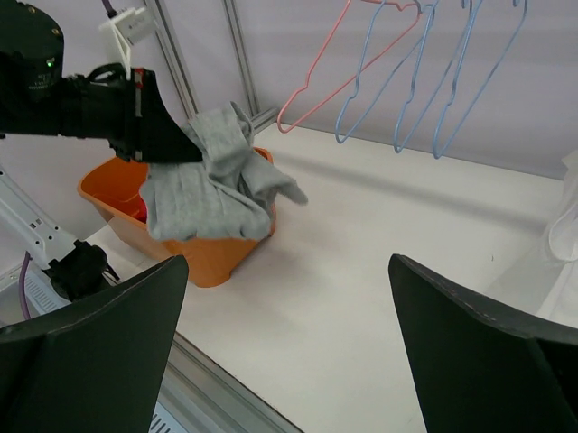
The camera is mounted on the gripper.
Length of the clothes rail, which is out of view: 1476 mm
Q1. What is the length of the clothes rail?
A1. The clothes rail is 1476 mm long.

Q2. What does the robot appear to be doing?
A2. It seems to be lifting a piece of grey cloth out of an orange container, perhaps to put it on a hanger.

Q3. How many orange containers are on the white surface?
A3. There is one orange container.

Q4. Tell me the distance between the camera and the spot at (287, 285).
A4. about 64.8 cm

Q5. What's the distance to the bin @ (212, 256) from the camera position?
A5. about 61.2 cm

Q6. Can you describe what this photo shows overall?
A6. A black robot gripper with small spikes holds a piece of grey fabric above an orange container on a white surface. Thin hangers, one pinkish red and the others blue, hang at the top of the view against a pale wall. Two dark fingers of the camera's own gripper frame the bottom of the photo.

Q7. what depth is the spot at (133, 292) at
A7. about 10.1 cm

